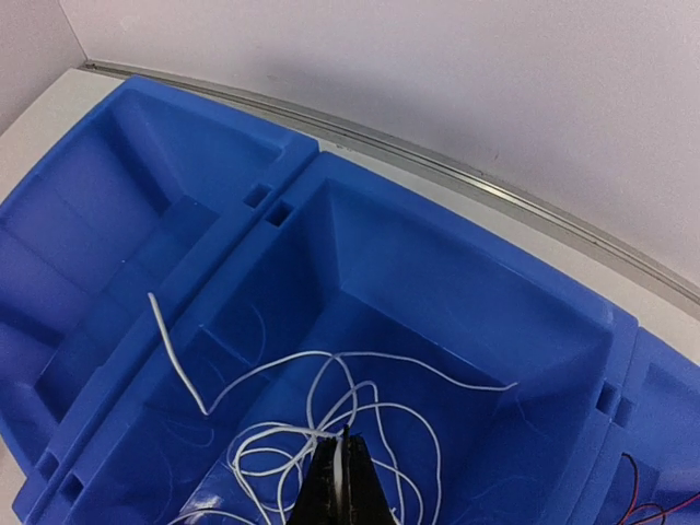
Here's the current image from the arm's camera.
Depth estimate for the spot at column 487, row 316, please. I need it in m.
0.164 m
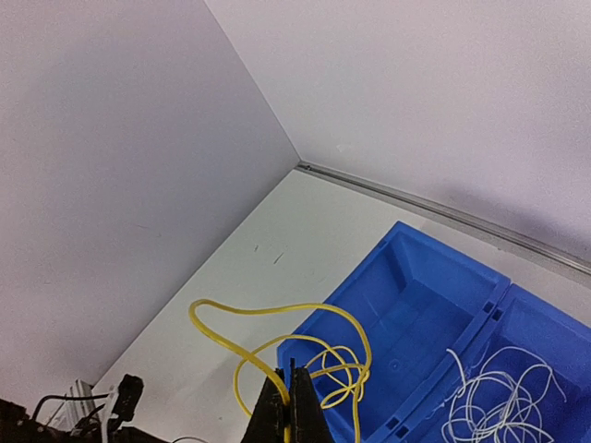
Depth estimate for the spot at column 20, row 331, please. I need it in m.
0.441 m
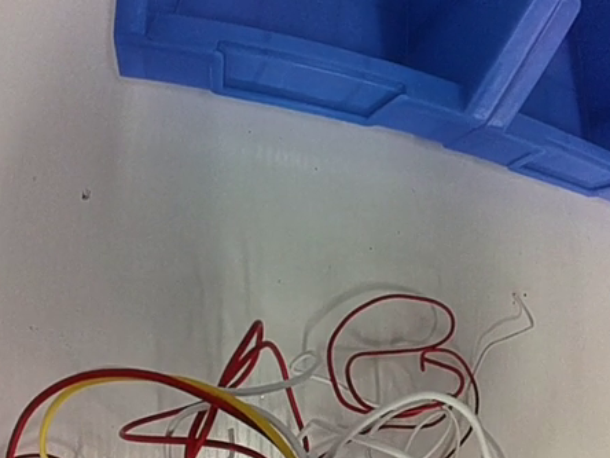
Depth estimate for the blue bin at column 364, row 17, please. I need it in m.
0.242 m
